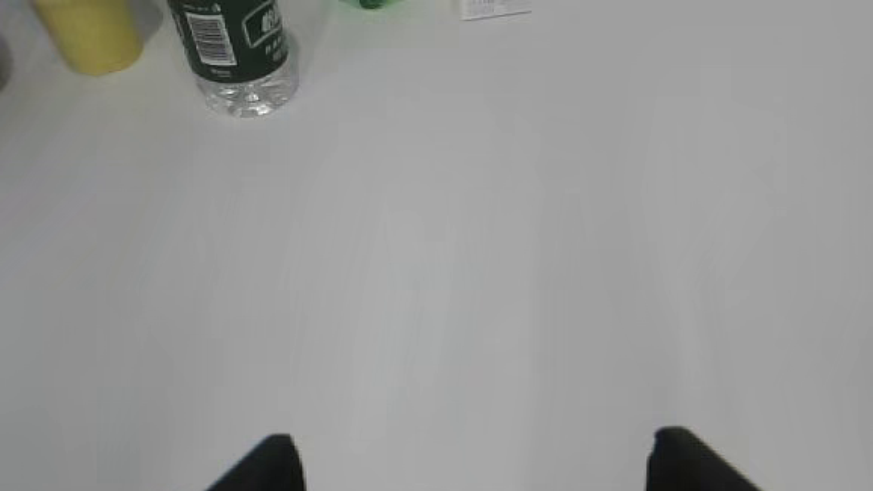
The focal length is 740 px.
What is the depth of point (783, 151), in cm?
38.0
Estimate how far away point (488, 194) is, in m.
0.376
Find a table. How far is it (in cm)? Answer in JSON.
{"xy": [499, 274], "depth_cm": 34.7}
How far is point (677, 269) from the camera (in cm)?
34.3
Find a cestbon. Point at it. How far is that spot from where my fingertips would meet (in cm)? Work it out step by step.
Where the fingertips would meet: pixel (479, 490), depth ≈ 12.1 cm
Cestbon: pixel (239, 52), depth ≈ 37.7 cm
Forward = object depth - fingertip depth = 37.7 - 12.1 = 25.6 cm
Right of the fingertips ≈ -12.4 cm
Down from the fingertips ≈ -16.8 cm
Straight-line distance = sqrt(forward^2 + right^2 + down^2) = sqrt(25.6^2 + (-12.4)^2 + (-16.8)^2) = 33.0 cm
